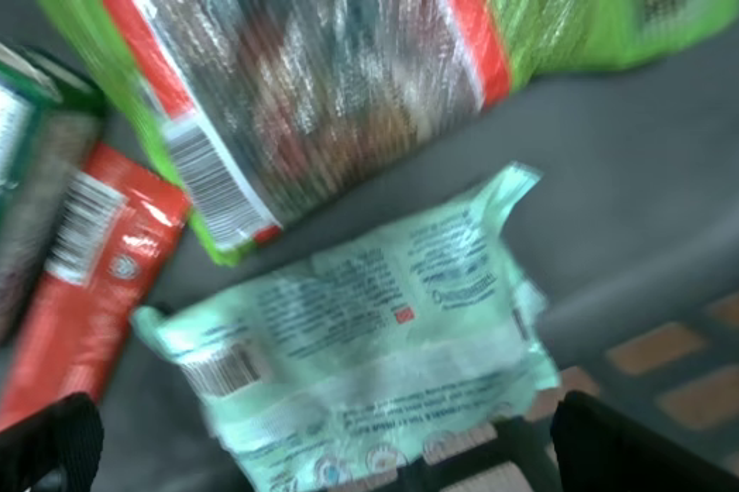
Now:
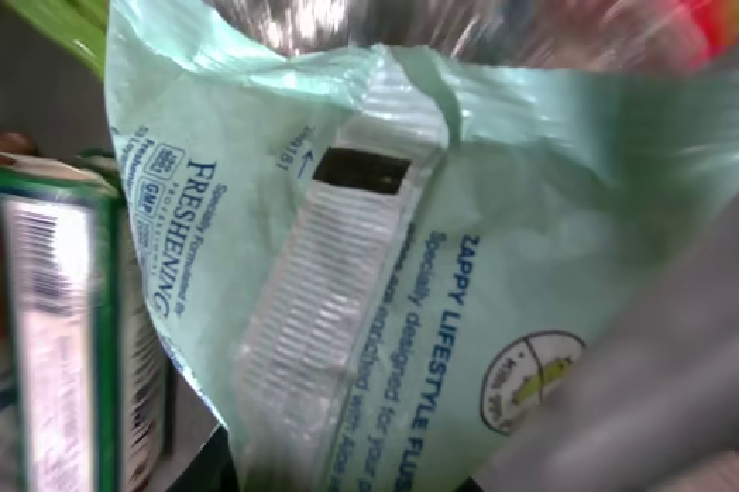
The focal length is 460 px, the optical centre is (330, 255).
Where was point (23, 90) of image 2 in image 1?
out of view
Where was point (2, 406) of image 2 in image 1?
out of view
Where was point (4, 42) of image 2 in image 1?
out of view
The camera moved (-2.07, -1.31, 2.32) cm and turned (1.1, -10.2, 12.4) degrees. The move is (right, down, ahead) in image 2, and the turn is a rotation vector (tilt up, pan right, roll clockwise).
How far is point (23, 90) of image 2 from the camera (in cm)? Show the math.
Match in image 1: out of view, so can't triangulate
Depth by eye ≈ 11.7 cm
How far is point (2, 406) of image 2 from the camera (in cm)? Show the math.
Match in image 1: out of view, so can't triangulate
Depth by eye ≈ 11.0 cm
